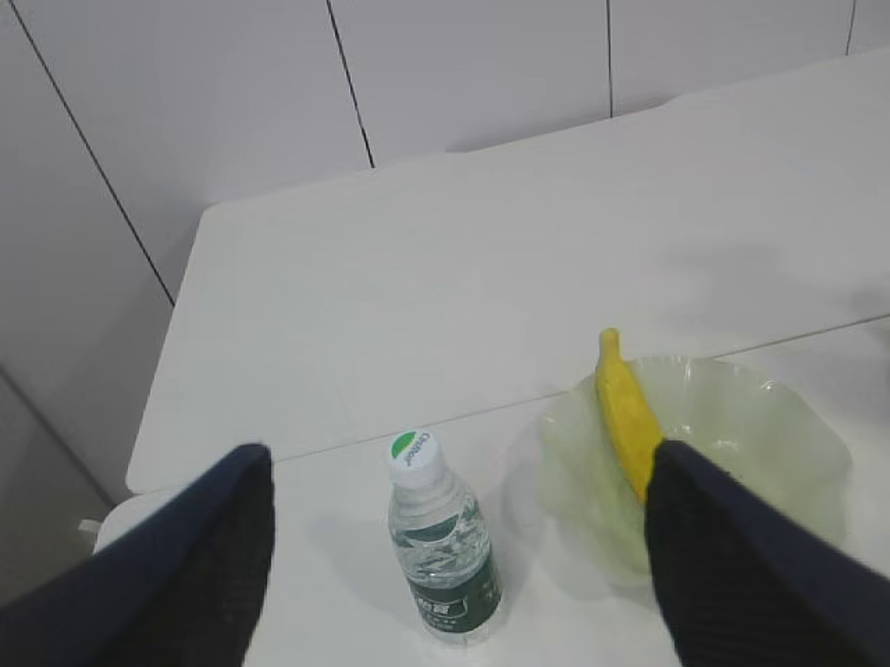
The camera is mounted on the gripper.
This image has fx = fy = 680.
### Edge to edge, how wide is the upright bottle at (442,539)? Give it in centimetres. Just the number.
5.9

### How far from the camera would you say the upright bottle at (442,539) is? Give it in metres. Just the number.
0.405

